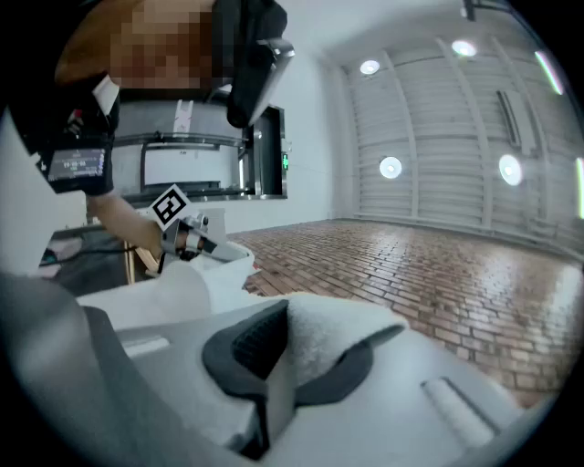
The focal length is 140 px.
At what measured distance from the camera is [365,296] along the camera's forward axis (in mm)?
524

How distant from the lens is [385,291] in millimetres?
550

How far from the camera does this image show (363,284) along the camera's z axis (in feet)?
2.015

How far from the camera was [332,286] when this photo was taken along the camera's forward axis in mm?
596

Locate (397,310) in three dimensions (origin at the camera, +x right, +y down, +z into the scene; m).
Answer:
(0.417, 0.314, 0.429)

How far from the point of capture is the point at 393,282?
613mm

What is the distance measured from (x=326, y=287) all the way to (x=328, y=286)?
17mm

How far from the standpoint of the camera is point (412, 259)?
2.878 feet

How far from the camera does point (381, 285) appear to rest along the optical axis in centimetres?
59.3

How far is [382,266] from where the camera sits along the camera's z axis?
78.8 centimetres

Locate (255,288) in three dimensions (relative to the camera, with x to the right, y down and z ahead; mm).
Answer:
(-165, 246, 563)

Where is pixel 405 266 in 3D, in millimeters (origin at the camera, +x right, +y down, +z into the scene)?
(767, 236, 773)

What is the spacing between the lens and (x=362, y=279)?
656mm
